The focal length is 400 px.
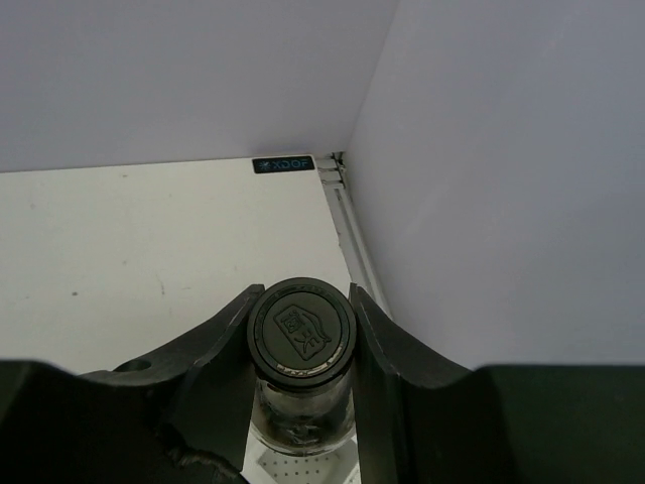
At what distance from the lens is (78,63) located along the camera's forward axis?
0.486 metres

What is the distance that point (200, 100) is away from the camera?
1.897ft

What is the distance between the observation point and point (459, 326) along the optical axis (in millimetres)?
489

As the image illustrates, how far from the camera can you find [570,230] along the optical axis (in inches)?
13.09

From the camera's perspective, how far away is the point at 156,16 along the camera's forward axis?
0.463m

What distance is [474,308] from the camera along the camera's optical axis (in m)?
0.459

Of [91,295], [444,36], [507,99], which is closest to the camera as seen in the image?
[507,99]

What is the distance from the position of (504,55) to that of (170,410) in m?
0.427

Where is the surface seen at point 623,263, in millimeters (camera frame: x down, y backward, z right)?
(12, -294, 227)

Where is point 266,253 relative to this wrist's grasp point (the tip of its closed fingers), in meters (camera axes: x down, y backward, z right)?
(-0.008, -0.469, -0.082)

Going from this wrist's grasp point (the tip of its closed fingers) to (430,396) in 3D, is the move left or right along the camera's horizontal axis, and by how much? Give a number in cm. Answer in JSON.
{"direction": "right", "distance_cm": 1.8}

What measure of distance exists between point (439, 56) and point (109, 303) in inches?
20.79

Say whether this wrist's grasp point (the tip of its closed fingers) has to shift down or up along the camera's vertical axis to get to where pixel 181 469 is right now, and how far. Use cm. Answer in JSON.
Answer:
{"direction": "down", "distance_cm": 2.3}

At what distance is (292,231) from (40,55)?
0.396 m

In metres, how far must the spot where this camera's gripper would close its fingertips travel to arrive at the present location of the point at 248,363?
0.042

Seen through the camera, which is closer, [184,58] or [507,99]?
[507,99]

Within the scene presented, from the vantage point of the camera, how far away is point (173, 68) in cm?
52.4

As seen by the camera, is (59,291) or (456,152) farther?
(59,291)

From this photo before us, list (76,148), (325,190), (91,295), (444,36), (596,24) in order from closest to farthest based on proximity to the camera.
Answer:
(596,24) → (444,36) → (91,295) → (76,148) → (325,190)

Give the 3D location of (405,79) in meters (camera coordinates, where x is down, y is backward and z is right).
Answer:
(-0.230, -0.534, 0.113)

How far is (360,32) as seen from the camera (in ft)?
1.802

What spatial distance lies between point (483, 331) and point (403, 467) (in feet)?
1.406

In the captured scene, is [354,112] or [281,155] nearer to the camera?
[354,112]

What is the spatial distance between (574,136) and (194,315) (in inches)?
19.10

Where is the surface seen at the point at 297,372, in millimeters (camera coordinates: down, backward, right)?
(34, -108, -7)

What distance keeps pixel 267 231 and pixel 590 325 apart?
0.451 metres

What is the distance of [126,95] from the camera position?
540 mm
